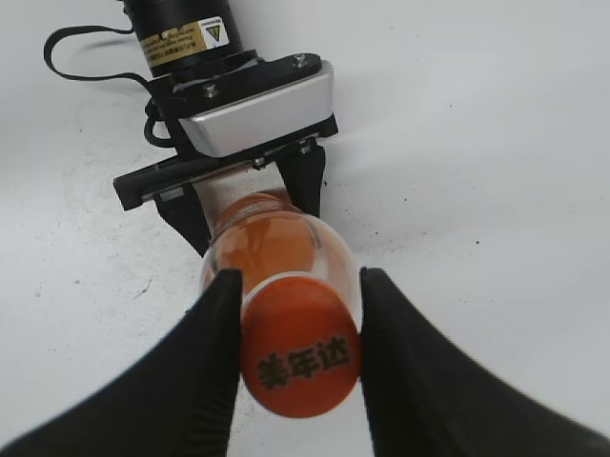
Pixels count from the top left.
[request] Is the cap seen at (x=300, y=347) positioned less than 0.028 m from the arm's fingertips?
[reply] Yes.
